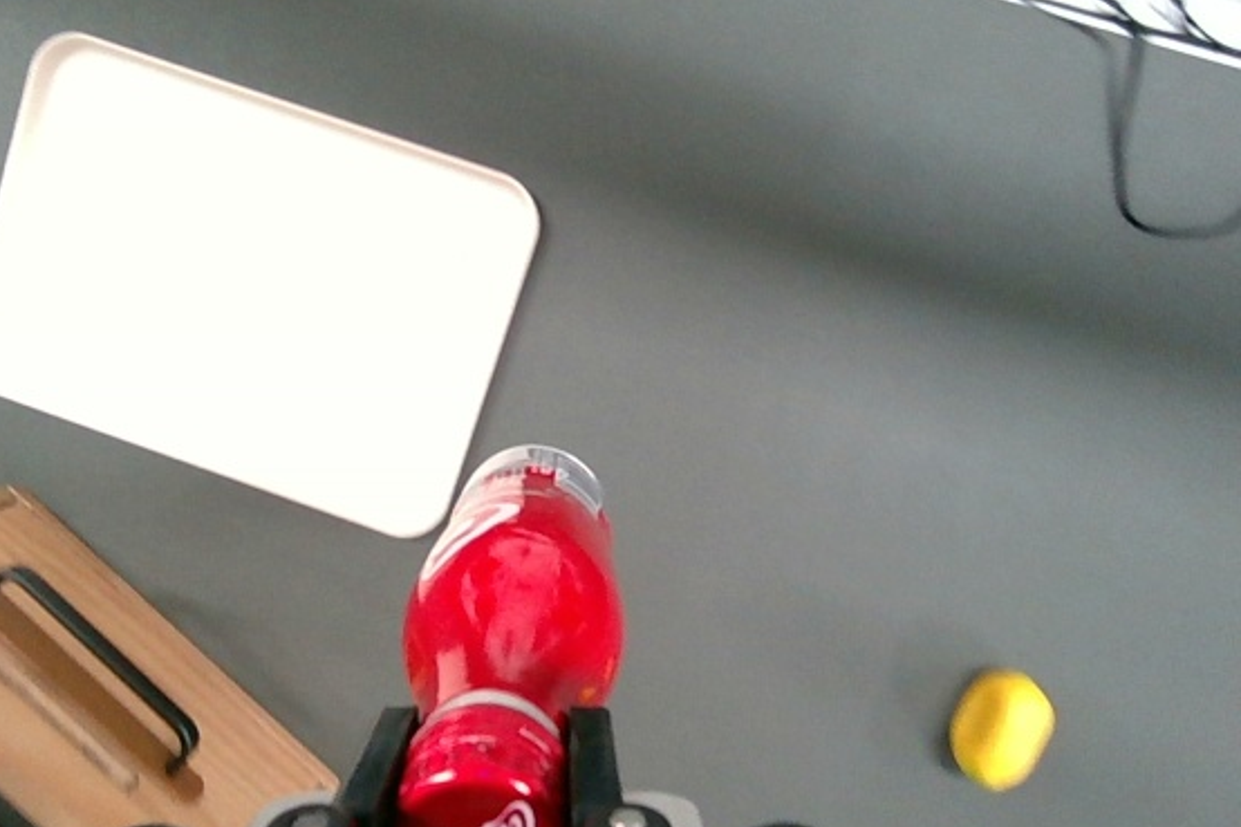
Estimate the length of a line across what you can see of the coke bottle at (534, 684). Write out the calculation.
Actual span ≈ 4.2 cm
Opposite edges: (408, 679), (609, 688)
Apparent span = √((609 − 408)² + (688 − 679)²) = 201 px
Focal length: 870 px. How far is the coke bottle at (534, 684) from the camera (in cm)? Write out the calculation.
Depth = focal length × actual span / apparent span = 870 × 4.2 / 201 = 18.2 cm
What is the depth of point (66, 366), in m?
0.636
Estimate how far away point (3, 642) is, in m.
0.511
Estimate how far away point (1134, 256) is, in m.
0.594
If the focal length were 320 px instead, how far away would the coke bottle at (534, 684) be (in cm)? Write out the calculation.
Depth = focal length × actual span / apparent span = 320 × 4.2 / 201 = 6.7 cm
